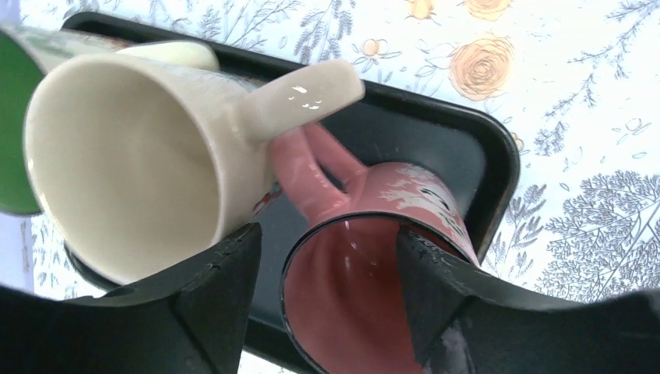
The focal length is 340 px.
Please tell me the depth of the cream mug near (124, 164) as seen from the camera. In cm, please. ~16 cm
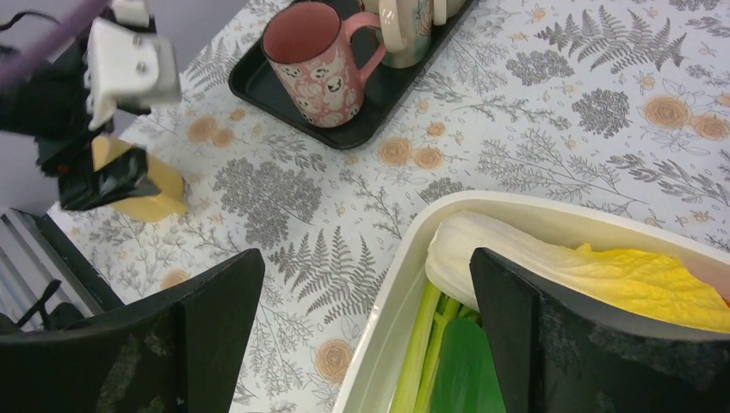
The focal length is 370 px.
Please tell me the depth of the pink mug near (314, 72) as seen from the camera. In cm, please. ~38 cm
